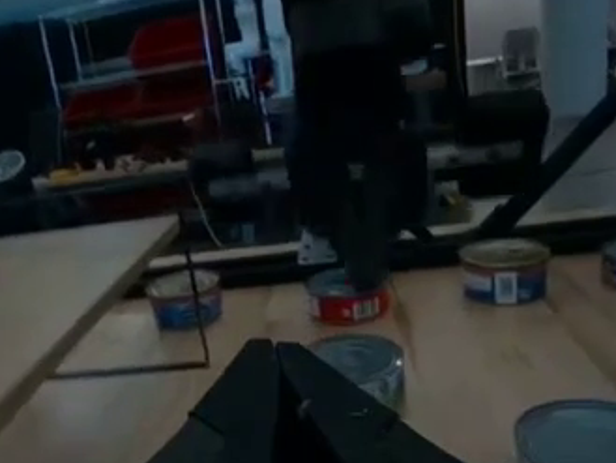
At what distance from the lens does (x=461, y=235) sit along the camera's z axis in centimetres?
77.1

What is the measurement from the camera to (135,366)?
563 millimetres

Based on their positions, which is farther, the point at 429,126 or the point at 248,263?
the point at 248,263

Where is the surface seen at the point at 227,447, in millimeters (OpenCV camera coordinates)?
(-9, 24, 65)

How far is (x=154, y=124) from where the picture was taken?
126.63 inches

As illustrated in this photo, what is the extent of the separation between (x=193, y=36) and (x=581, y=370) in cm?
344.5

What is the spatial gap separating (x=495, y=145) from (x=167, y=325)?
43.1cm

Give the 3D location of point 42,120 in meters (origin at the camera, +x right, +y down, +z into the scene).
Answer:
(-1.701, -0.710, 3.737)

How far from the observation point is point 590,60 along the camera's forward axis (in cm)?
430.6

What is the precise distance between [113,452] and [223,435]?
1.350ft

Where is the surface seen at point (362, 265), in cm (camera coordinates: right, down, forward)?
(2.5, 1.6, 29.4)

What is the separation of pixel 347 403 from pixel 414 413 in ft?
1.284

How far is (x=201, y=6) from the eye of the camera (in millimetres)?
3827

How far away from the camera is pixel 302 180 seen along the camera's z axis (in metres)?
0.320

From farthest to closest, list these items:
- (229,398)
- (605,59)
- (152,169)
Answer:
1. (605,59)
2. (152,169)
3. (229,398)

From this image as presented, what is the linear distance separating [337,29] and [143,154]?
9.918 ft

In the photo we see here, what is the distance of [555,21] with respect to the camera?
4258mm

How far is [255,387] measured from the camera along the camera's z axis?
8.3 cm

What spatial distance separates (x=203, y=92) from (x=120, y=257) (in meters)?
3.240

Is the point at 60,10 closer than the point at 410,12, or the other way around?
the point at 410,12

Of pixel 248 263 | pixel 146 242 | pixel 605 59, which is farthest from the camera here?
pixel 605 59

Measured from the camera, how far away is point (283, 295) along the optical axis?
71.6 cm

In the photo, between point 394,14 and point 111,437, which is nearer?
point 394,14
